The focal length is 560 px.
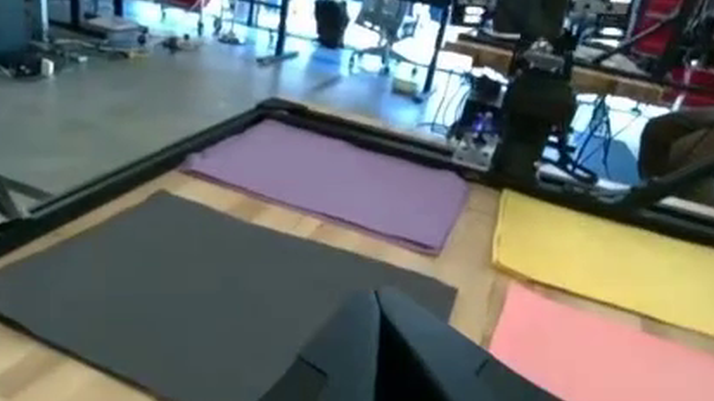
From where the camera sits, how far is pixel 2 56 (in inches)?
118.44

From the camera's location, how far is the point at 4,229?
1.372 feet

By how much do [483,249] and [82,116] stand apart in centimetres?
262.1

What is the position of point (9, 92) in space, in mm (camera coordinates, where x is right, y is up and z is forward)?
(-1794, 558, 2813)

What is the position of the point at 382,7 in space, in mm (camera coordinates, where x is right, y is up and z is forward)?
(171, 1304, 3857)

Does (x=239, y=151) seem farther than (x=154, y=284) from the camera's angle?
Yes

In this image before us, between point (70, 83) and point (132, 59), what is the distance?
0.744 meters

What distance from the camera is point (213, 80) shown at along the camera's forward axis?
3.668m

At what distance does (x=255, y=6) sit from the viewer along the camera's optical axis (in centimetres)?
420.6

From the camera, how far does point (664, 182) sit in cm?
68.6

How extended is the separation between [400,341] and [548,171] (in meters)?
0.729

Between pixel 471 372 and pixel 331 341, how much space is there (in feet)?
0.067

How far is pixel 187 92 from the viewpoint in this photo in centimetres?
333.7

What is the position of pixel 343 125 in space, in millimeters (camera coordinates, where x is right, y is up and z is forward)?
(-21, 110, 832)

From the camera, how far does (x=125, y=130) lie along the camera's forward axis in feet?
8.615

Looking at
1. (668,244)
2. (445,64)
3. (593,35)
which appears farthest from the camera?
(445,64)

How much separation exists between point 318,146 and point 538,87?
289mm

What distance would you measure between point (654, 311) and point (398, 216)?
25.9cm

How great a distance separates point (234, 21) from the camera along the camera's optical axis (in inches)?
169.10

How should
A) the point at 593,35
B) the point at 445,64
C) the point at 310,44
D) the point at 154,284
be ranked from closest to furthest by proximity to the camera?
the point at 154,284, the point at 593,35, the point at 445,64, the point at 310,44

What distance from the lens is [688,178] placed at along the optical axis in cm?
66.4

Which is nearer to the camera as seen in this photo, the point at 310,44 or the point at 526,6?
the point at 526,6
